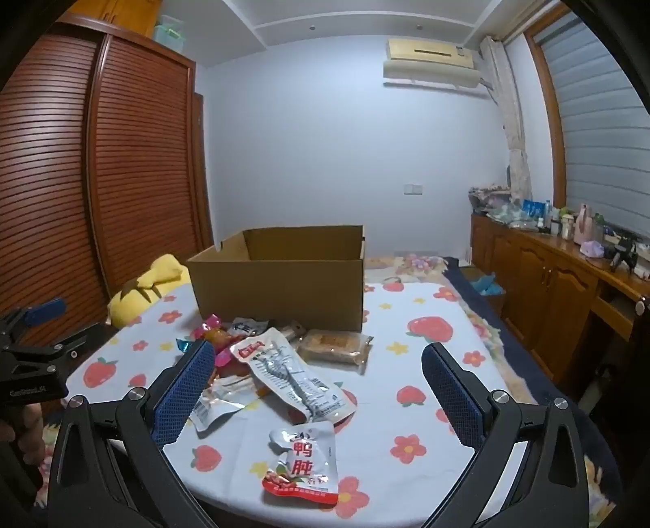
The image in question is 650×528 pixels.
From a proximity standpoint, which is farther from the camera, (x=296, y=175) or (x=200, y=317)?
(x=296, y=175)

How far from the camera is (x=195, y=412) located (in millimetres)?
233

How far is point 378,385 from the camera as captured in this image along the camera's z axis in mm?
276

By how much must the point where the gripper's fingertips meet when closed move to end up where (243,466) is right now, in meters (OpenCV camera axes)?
(-0.073, 0.154, 0.047)

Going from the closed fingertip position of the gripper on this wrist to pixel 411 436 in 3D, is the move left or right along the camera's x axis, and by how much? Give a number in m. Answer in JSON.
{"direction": "right", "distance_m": 0.094}

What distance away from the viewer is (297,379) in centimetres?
26.4

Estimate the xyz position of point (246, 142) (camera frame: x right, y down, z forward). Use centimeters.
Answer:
(-66.5, -117.2, 204.4)

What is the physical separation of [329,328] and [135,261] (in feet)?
3.11

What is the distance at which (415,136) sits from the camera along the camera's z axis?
1.82 meters

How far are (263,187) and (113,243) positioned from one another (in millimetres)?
1596

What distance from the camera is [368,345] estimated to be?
328 millimetres

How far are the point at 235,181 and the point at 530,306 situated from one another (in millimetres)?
2563

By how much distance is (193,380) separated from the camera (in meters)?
0.08

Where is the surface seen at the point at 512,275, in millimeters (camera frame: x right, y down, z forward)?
(1316, 46, 1321)

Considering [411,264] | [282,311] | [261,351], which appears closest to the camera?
[261,351]

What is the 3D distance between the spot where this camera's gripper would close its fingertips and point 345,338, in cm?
22.1

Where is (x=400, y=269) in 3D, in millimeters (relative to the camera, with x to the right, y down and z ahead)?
(467, 2, 1364)

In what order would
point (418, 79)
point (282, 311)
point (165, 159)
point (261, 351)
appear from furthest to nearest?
point (418, 79), point (165, 159), point (282, 311), point (261, 351)

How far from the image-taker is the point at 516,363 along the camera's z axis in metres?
0.56

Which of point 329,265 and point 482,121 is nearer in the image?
point 329,265

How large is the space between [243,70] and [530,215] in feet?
9.20

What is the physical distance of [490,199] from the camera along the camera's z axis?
1.63 m

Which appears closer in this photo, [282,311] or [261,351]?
[261,351]

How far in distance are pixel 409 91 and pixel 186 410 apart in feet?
7.97

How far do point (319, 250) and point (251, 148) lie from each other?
192.1 centimetres

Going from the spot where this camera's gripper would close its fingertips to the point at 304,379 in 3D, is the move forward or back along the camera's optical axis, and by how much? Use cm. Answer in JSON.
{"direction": "forward", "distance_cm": 14.1}

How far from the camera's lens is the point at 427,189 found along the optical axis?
196.4 cm
